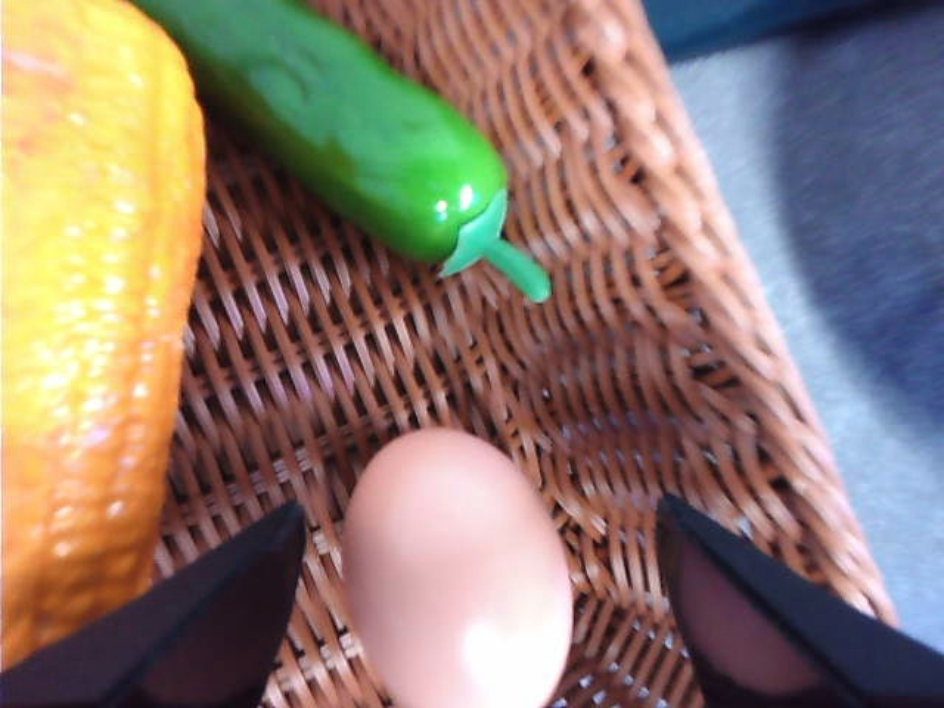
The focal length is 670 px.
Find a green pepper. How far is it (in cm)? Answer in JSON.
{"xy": [378, 143], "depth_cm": 13.0}
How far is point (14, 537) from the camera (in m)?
0.10
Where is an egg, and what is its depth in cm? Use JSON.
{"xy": [457, 581], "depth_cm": 12.4}
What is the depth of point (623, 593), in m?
0.16
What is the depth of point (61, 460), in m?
0.11
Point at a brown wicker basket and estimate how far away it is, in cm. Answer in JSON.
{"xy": [643, 384], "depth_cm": 14.1}
